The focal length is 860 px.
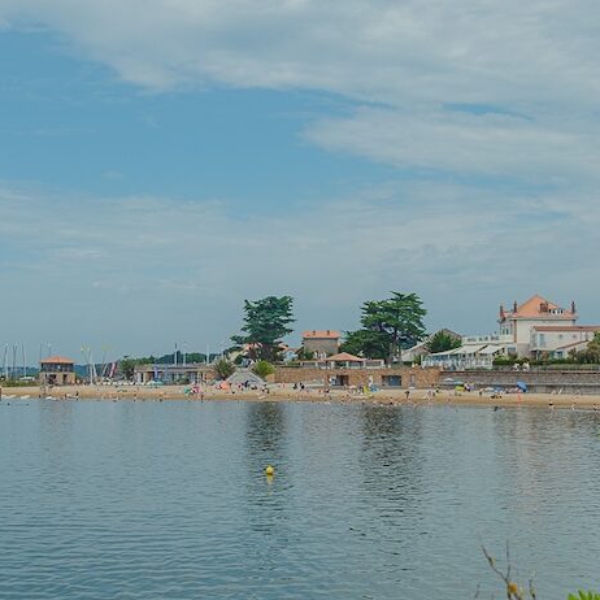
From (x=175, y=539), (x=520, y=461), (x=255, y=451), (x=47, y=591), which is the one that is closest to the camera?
(x=47, y=591)

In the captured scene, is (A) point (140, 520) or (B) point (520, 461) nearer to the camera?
(A) point (140, 520)

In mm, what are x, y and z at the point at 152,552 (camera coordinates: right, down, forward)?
(-4889, 8415, 28569)

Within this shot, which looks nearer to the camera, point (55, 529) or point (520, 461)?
point (55, 529)

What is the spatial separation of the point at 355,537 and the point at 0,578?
11.9 m

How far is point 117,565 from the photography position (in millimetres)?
26916

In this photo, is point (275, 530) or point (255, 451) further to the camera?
point (255, 451)

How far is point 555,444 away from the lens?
6033cm

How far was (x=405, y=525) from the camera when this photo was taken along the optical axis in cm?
3221

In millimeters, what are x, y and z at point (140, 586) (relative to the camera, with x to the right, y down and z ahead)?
(-4501, 8133, 24338)

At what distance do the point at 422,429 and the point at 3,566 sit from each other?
176 ft

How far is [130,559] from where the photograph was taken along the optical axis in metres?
27.6

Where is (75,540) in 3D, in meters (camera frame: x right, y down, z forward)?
(-7.99, 8.63, 30.85)

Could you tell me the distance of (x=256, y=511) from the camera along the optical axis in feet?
119

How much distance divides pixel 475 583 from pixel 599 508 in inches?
549

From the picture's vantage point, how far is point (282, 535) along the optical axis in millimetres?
31073

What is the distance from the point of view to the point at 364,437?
229ft

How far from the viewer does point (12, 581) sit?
25266 mm

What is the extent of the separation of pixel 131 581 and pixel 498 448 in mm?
38962

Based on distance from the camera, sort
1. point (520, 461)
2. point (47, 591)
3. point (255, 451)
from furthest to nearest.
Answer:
point (255, 451), point (520, 461), point (47, 591)

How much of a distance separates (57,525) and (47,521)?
45.3 inches

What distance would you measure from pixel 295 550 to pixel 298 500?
10.4 m

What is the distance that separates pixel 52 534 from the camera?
105ft
